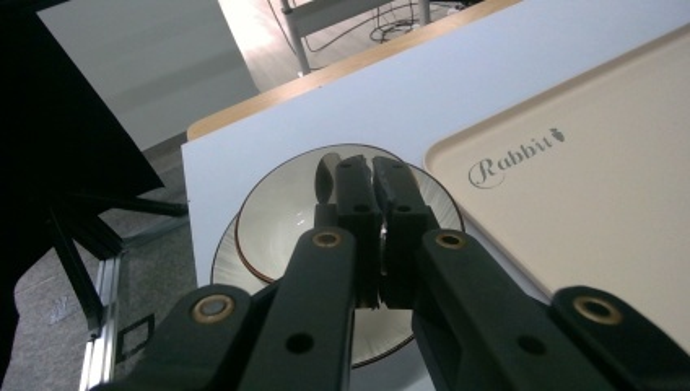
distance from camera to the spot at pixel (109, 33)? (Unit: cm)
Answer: 144.1
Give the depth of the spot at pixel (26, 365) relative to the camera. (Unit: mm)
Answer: 1103
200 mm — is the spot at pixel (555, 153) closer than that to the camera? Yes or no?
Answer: no
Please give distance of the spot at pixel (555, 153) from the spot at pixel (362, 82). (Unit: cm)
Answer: 26.2
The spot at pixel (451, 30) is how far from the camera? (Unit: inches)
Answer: 22.6
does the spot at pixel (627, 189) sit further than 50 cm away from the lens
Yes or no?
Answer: no
